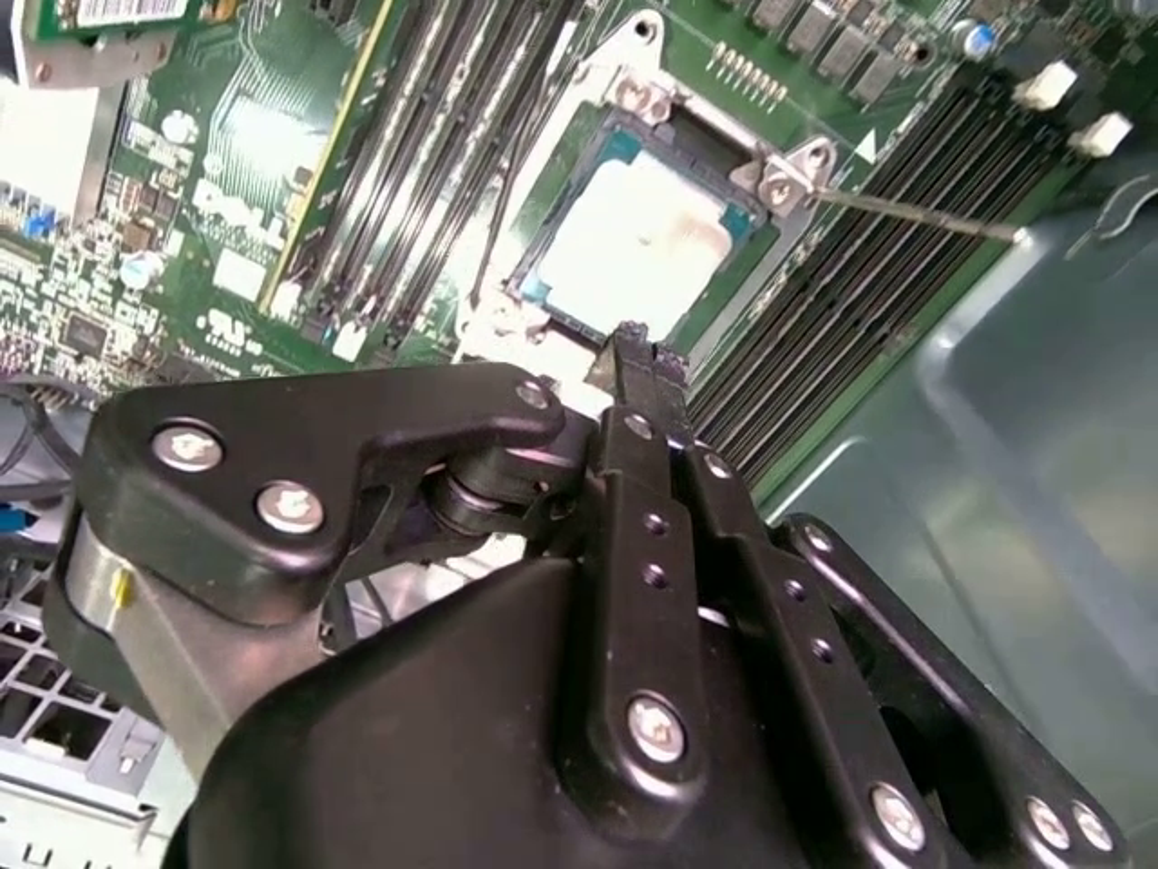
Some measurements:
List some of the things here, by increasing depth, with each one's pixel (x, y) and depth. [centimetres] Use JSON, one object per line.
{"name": "black memory slot", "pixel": [424, 40], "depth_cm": 17.5}
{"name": "black memory slot", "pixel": [500, 51], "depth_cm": 17.6}
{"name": "black memory slot", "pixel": [972, 154], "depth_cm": 18.6}
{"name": "black memory slot", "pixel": [359, 152], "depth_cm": 18.6}
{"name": "green expansion card", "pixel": [297, 185], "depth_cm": 19.7}

